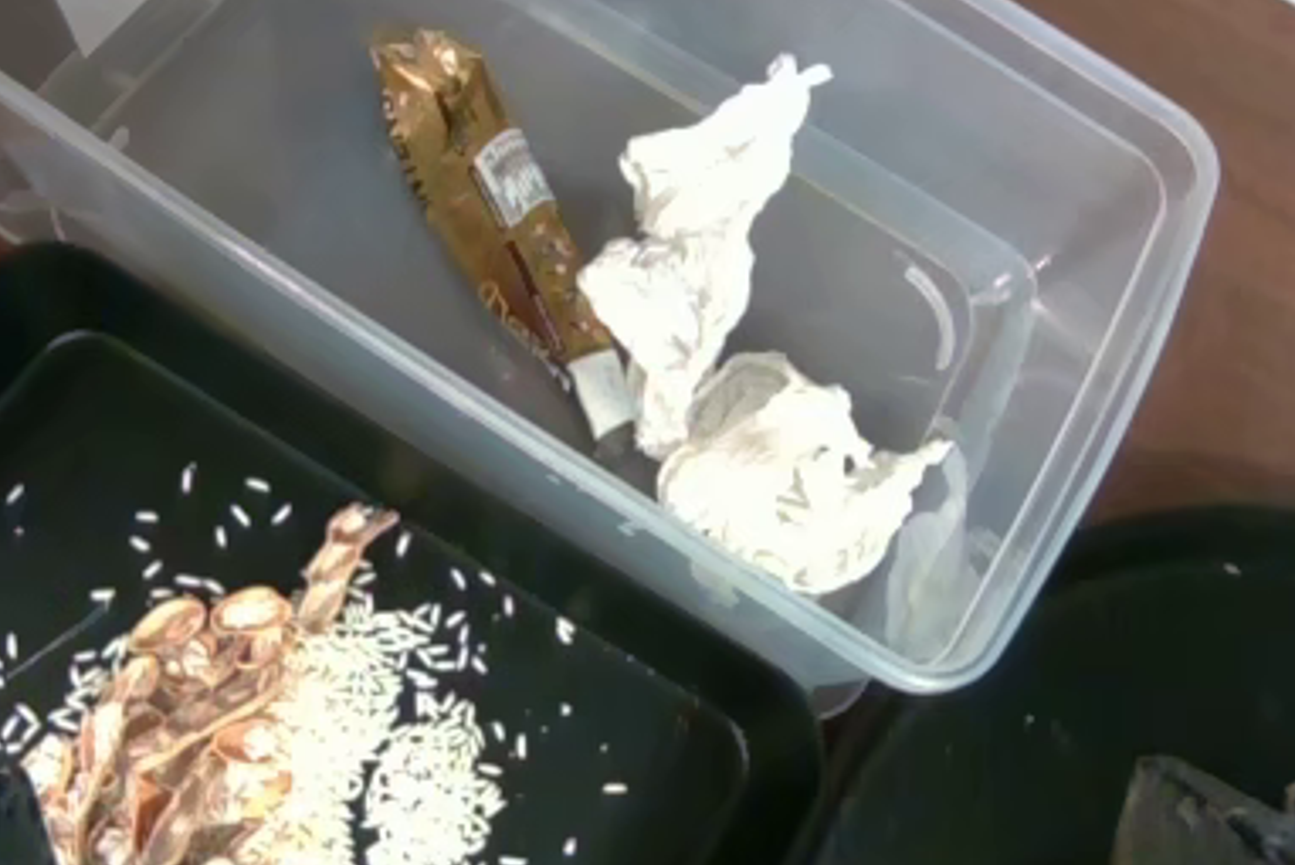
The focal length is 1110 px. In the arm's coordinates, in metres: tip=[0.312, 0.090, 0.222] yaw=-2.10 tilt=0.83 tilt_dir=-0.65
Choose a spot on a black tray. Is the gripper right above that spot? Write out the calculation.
Black tray: pixel (66, 391)
Where the gripper would land: (474, 845)
Gap right in the image ≈ -0.129 m
Gap up in the image ≈ 0.127 m
Image right, in the arm's axes = (cos(yaw), sin(yaw)) = (cos(-2.10), sin(-2.10)) = (-0.505, -0.863)
Image up, in the arm's axes = (-sin(yaw), cos(yaw)) = (0.863, -0.505)
Move = gap right * image right + gap up * image up = -0.129 * (-0.505, -0.863) + 0.127 * (0.863, -0.505) = (0.175, 0.047) m
Target = tip + move = (0.312, 0.090) + (0.175, 0.047) = (0.487, 0.137) m
Length of the move = sqrt(0.175^2 + 0.047^2) = 0.181 m
Lined up (within 0.02 m)? 0.181 >= 0.02, so no
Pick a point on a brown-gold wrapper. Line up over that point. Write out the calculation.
Brown-gold wrapper: pixel (479, 188)
Where the gripper would land: (474, 845)
Gap right in the image ≈ -0.008 m
Gap up in the image ≈ 0.198 m
Image right, in the arm's axes = (cos(yaw), sin(yaw)) = (cos(-2.10), sin(-2.10)) = (-0.505, -0.863)
Image up, in the arm's axes = (-sin(yaw), cos(yaw)) = (0.863, -0.505)
Move = gap right * image right + gap up * image up = -0.008 * (-0.505, -0.863) + 0.198 * (0.863, -0.505) = (0.175, -0.093) m
Target = tip + move = (0.312, 0.090) + (0.175, -0.093) = (0.487, -0.003) m
Length of the move = sqrt(0.175^2 + (-0.093)^2) = 0.198 m
Lined up before the move (within 0.02 m)? 0.198 >= 0.02, so no
